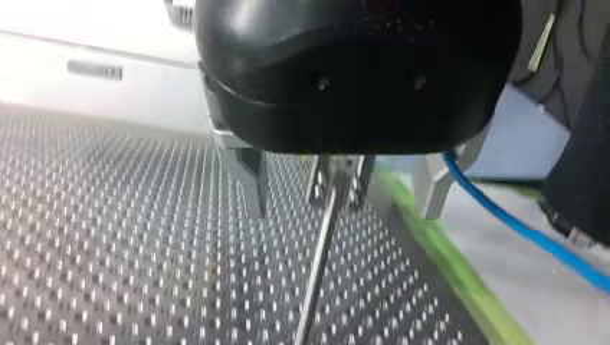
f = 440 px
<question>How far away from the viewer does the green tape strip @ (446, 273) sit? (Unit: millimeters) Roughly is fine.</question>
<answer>418 mm</answer>
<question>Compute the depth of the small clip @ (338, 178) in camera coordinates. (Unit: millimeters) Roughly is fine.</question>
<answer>226 mm</answer>
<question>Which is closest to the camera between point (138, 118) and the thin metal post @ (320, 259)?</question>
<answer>The thin metal post @ (320, 259)</answer>
